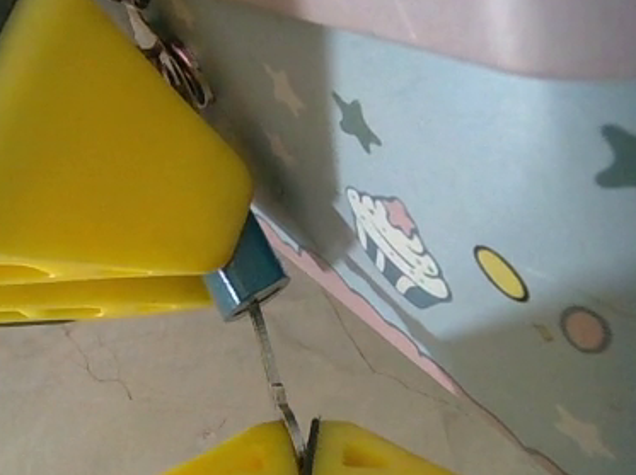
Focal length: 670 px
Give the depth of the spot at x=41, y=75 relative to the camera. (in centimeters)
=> 7.3 cm.
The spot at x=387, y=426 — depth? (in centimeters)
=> 15.9 cm.
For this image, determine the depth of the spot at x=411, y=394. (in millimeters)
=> 159 mm.
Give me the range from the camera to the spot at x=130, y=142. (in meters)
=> 0.081 m.
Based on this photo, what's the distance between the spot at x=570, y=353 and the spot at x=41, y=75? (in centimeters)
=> 6.2 cm.
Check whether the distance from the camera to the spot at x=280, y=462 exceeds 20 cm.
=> No.
